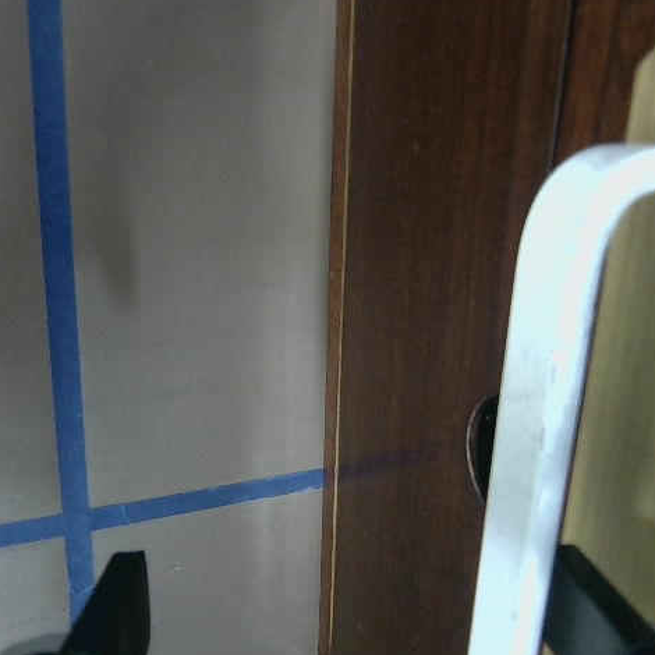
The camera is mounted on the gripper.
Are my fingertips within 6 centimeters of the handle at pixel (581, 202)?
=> Nope.
